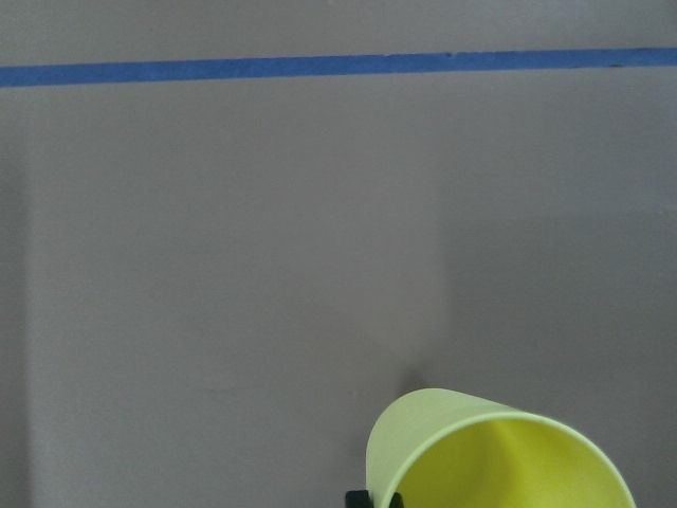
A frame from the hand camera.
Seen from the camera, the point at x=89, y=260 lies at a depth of two hundred forty-three millimetres.
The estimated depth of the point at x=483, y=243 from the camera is two hundred sixty-six millimetres.
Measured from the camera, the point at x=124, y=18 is two hundred fifty-one millimetres away.
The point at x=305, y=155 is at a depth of two hundred fifty-eight millimetres.
